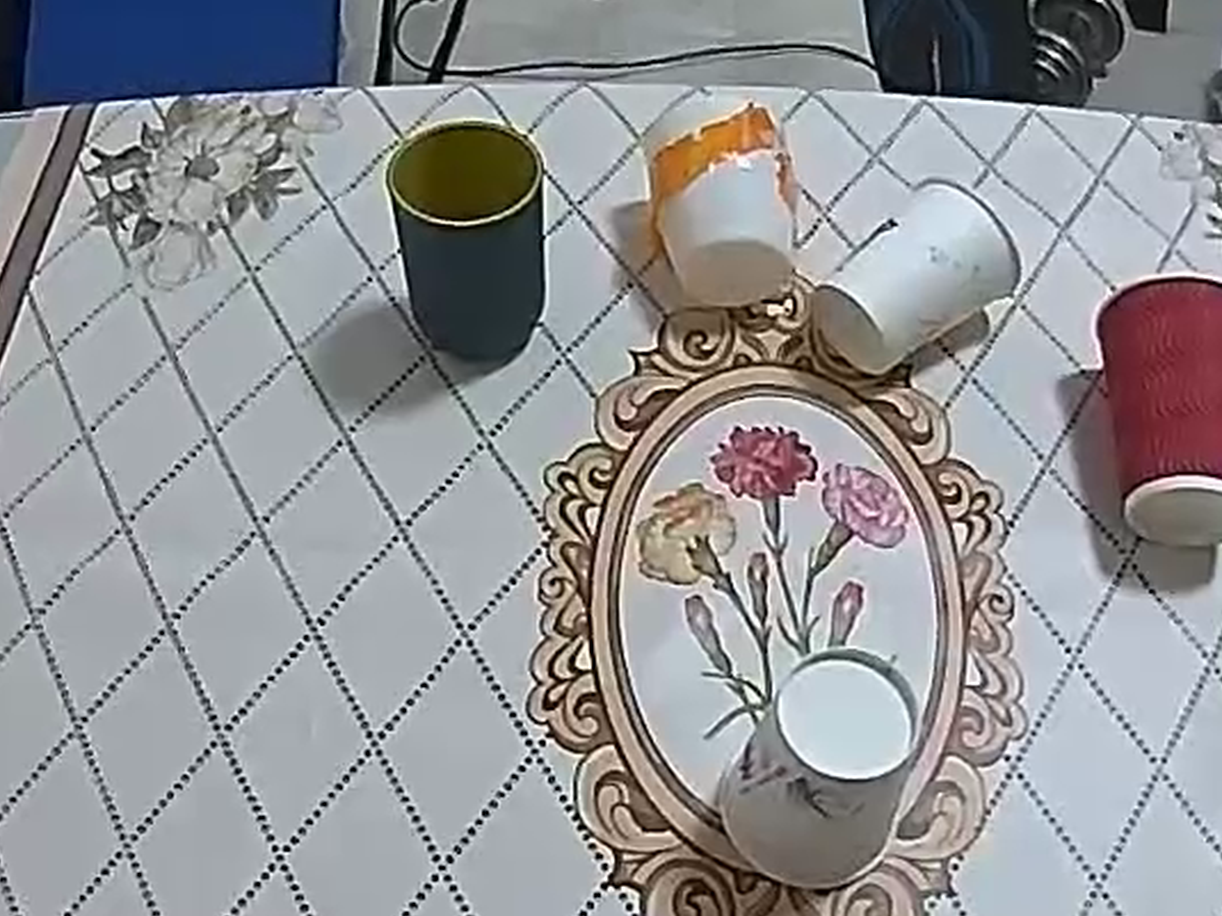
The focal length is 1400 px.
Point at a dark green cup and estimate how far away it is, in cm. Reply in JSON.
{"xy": [460, 181], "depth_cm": 64.5}
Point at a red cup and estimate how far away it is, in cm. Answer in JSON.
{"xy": [1184, 346], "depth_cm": 59.9}
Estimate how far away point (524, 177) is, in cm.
62.1
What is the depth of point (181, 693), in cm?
60.6
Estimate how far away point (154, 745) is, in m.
0.59
